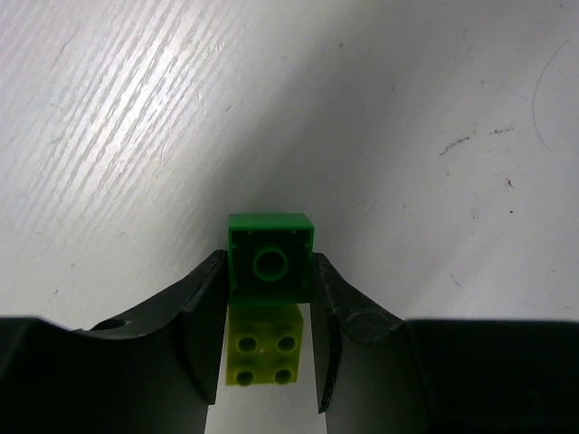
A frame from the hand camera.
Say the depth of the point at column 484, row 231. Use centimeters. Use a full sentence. The point at column 484, row 231 lies at roughly 17.3cm from the camera.
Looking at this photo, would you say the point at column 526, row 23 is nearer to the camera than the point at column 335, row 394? no
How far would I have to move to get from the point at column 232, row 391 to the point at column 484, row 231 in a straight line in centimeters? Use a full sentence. Between the point at column 232, row 391 and the point at column 484, row 231, the distance is 14.7cm.
